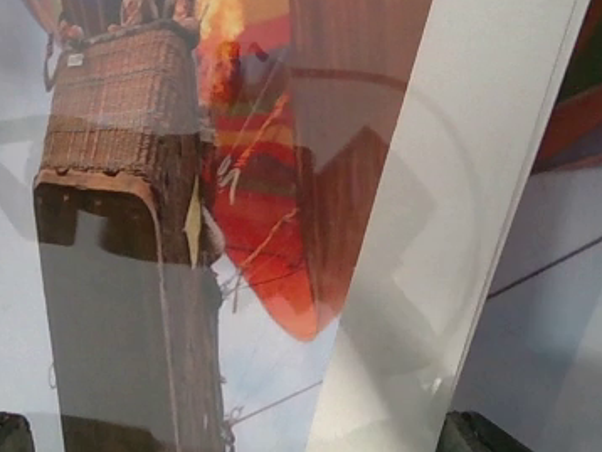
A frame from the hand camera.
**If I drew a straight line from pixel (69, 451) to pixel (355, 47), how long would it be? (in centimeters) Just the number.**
15.4

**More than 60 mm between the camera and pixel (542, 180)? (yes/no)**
Yes

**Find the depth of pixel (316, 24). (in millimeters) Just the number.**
125

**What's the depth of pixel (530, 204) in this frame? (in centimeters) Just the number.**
10.0

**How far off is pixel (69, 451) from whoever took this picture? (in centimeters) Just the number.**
20.0

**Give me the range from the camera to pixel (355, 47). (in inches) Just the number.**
4.6

